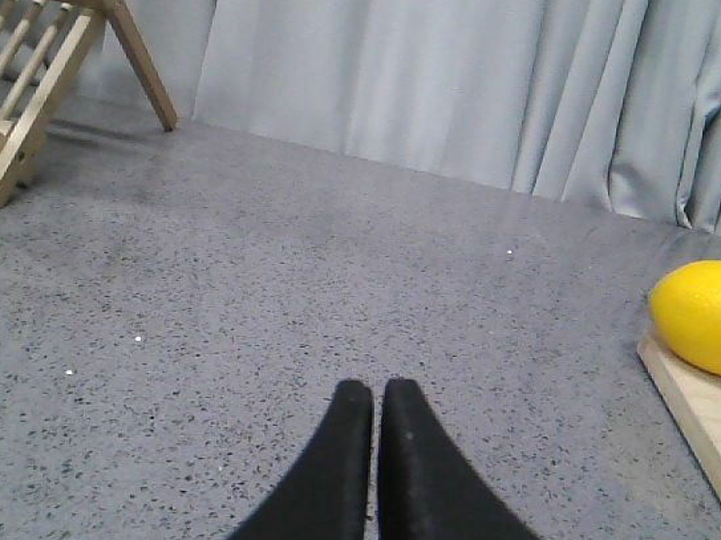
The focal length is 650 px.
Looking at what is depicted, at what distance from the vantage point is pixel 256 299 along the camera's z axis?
40.8 centimetres

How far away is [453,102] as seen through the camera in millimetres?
718

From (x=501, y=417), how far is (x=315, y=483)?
27.6 centimetres

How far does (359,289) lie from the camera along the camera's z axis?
1.461ft

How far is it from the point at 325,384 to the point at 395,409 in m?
0.24

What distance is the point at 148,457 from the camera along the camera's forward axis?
27.4 cm

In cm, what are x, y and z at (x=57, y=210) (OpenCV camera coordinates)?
(-21.5, -4.3, 47.3)

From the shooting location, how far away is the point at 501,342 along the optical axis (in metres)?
0.41

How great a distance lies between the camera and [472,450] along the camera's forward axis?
31.3 centimetres

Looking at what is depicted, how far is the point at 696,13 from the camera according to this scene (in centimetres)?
63.5

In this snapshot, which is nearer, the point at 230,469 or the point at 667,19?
the point at 230,469

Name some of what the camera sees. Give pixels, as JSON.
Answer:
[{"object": "wooden rack", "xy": [33, 41]}]

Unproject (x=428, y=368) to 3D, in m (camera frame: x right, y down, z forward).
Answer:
(0.038, 0.055, 0.371)

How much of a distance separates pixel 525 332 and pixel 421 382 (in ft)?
0.36

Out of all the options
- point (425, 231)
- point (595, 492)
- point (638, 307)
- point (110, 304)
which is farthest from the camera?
point (425, 231)

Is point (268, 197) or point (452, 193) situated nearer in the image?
point (268, 197)

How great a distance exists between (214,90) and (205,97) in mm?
14

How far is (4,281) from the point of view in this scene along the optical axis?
0.38 meters
